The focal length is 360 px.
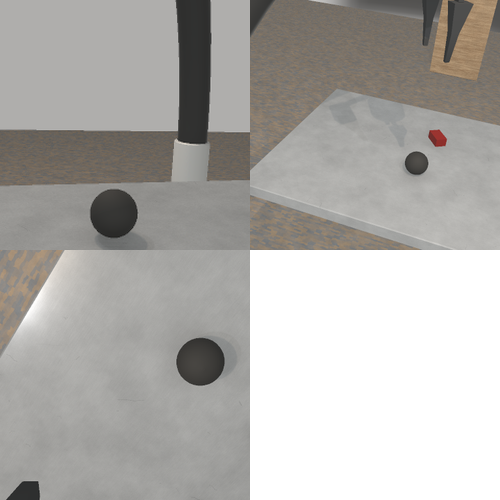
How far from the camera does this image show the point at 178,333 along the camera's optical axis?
45.1cm

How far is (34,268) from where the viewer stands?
1.108 meters

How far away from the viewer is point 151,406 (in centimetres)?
48.6

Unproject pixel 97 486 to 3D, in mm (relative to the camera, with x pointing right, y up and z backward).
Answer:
(-41, -166, -535)

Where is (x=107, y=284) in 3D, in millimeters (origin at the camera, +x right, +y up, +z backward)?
(-20, 105, -437)

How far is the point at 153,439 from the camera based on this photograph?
50.2 cm

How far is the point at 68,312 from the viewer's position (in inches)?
17.76

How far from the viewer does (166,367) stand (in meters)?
0.467

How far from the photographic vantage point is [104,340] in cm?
46.0

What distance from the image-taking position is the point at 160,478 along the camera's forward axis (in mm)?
523

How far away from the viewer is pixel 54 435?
1.673 feet
